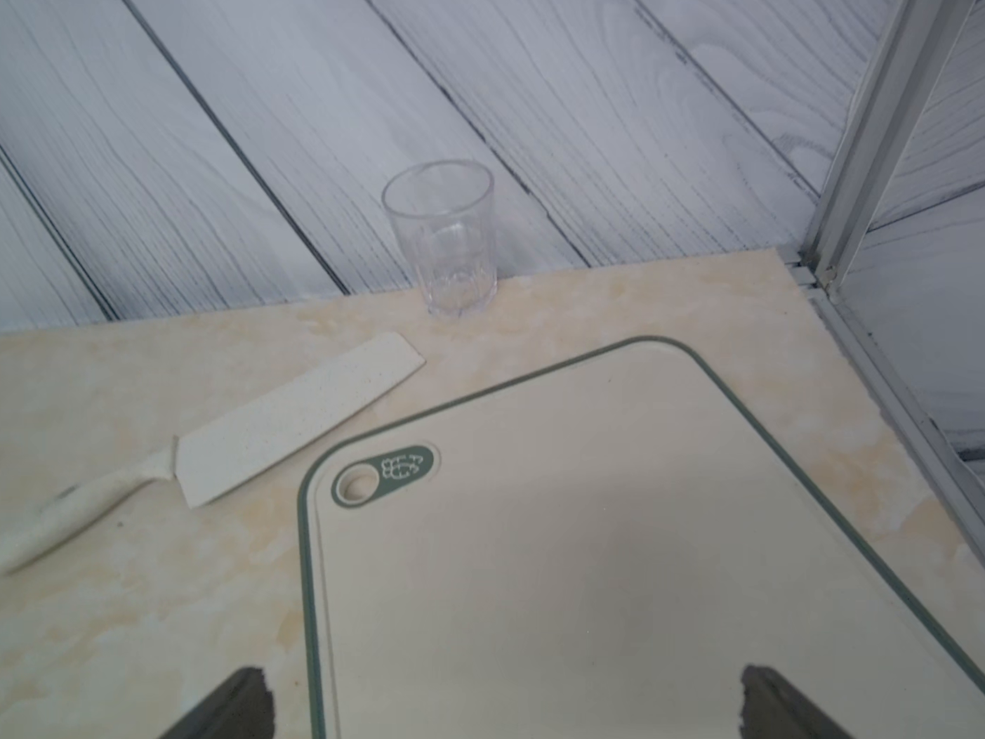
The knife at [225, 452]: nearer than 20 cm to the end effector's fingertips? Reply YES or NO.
NO
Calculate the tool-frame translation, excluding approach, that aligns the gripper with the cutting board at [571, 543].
Right 3.1 cm / down 9.4 cm
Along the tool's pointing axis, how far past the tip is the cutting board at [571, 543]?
About 13.3 cm
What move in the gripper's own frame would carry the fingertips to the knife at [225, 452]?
Left 19.4 cm / down 8.7 cm / forward 20.3 cm
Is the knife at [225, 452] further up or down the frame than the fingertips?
Up
